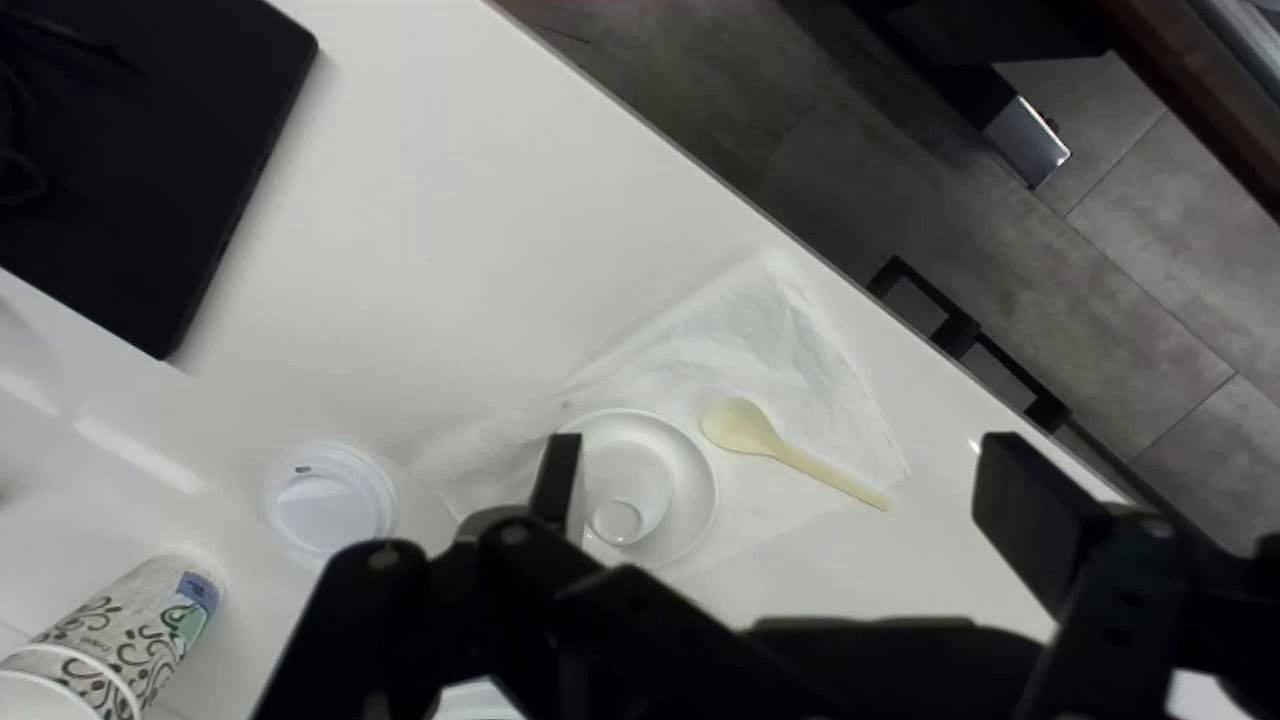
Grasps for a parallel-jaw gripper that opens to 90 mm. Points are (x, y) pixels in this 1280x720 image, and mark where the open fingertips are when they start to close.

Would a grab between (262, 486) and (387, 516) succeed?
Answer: No

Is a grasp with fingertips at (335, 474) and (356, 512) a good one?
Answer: No

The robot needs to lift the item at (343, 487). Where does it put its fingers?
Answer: [[292, 450], [355, 544]]

